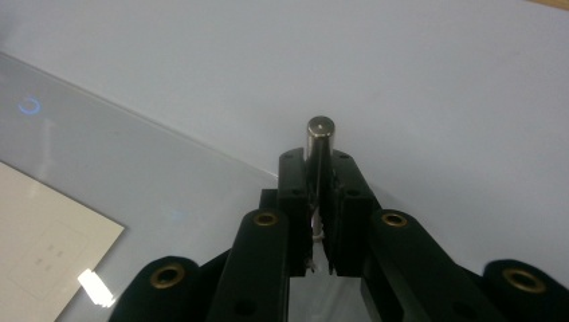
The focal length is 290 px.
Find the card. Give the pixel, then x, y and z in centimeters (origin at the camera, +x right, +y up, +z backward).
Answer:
(54, 242), at (-10.5, -3.7, -13.2)

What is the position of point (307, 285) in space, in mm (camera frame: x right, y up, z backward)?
(8, -39, -92)

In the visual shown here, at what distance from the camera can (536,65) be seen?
160 millimetres

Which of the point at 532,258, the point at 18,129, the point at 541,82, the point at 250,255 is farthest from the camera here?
the point at 18,129

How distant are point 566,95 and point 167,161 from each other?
0.21 metres

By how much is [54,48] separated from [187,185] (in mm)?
175

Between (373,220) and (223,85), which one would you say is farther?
(223,85)

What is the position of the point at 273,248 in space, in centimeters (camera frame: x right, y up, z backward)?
(-0.2, -1.9, -6.3)

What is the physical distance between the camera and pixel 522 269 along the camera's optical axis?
5.8cm

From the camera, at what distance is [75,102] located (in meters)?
0.18

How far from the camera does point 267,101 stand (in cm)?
16.6

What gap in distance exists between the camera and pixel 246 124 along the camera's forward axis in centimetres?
15.9

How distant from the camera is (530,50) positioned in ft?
0.55

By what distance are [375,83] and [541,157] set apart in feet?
0.28

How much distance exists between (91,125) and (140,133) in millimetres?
33

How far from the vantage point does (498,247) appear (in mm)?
114

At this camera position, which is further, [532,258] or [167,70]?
[167,70]

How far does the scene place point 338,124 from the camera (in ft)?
0.50
